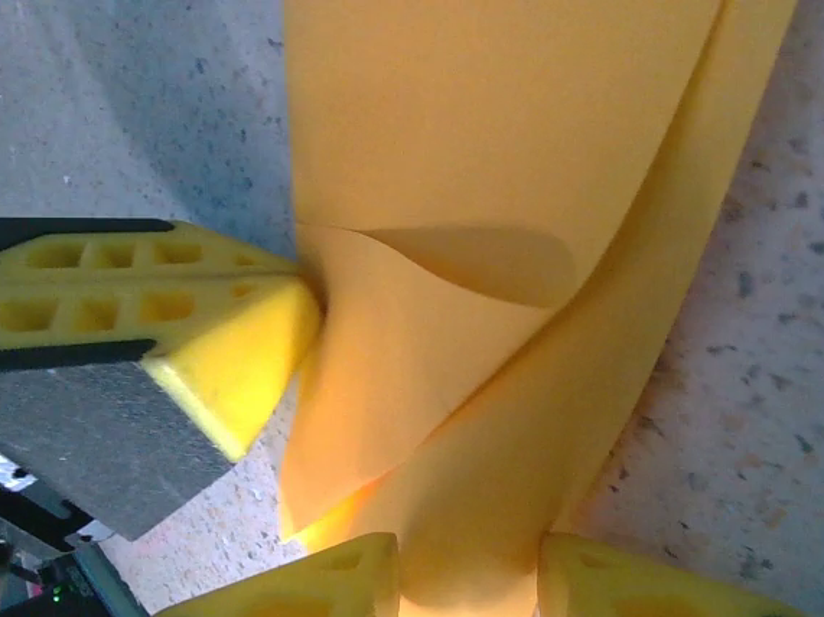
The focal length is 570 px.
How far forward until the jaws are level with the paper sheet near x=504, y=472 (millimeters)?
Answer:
9 mm
